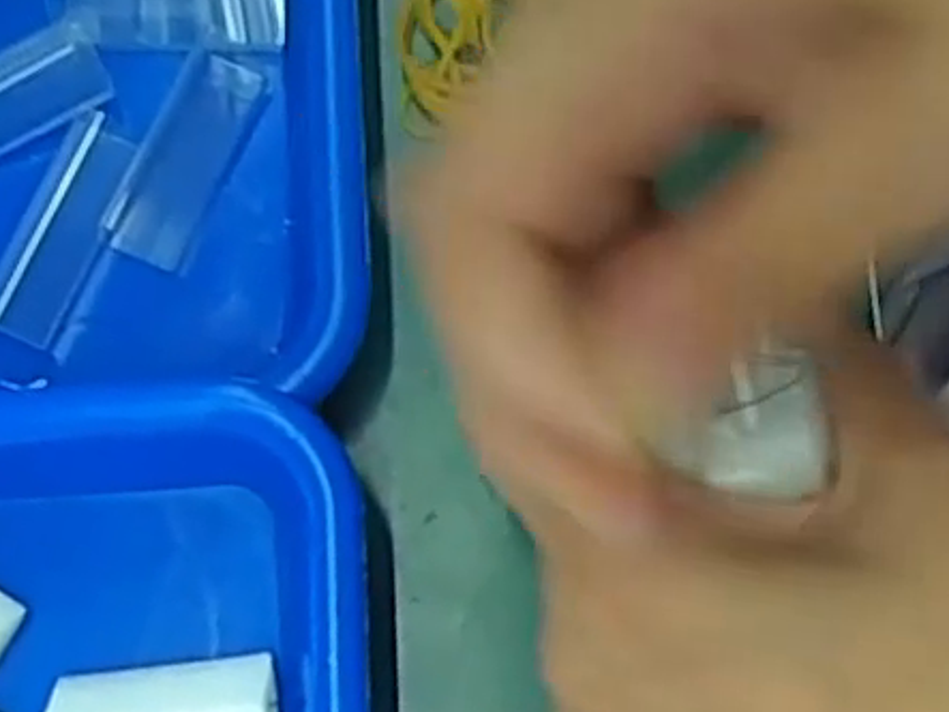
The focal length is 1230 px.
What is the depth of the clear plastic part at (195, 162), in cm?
29.2
